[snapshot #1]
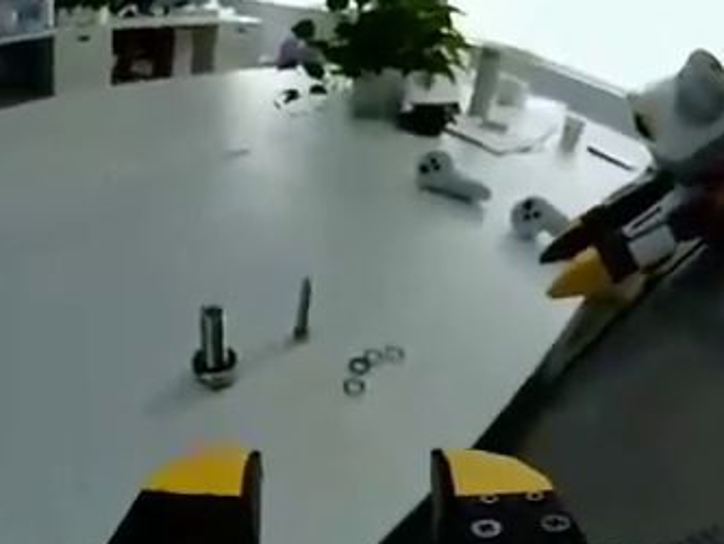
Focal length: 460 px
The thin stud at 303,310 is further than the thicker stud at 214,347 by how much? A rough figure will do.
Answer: approximately 7 cm
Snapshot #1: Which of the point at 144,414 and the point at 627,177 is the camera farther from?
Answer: the point at 627,177
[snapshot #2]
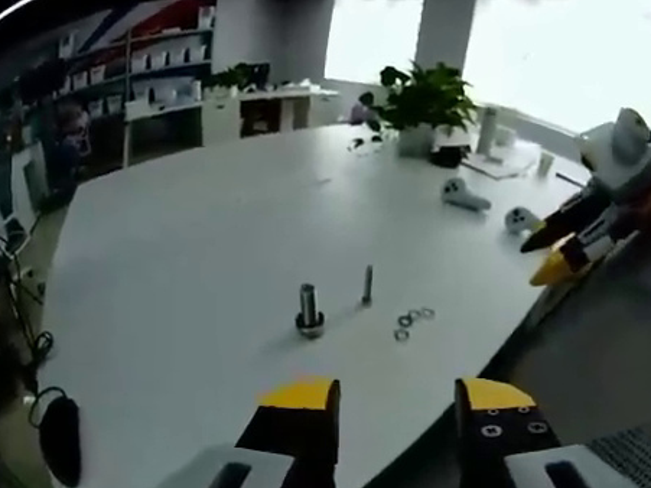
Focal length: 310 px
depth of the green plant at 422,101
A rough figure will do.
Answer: approximately 94 cm
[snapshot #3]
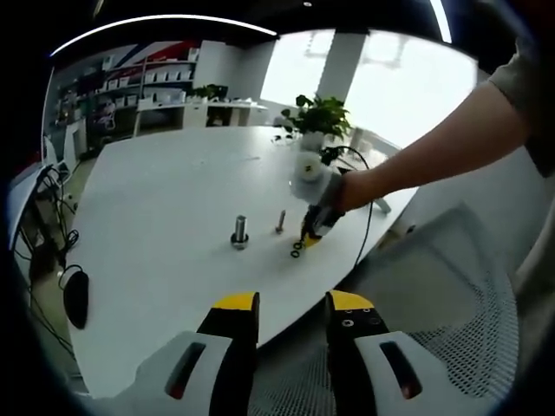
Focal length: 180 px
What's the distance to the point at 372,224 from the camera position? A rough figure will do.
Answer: approximately 55 cm
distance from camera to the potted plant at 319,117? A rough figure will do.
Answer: approximately 96 cm
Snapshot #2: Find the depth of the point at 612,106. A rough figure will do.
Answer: approximately 137 cm
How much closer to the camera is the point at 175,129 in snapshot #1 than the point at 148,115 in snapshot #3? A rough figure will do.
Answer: 250 cm
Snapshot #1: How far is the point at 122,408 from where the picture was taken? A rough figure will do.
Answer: approximately 31 cm
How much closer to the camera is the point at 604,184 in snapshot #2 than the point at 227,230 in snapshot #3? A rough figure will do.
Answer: 20 cm
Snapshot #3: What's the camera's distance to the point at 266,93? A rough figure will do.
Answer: approximately 376 cm
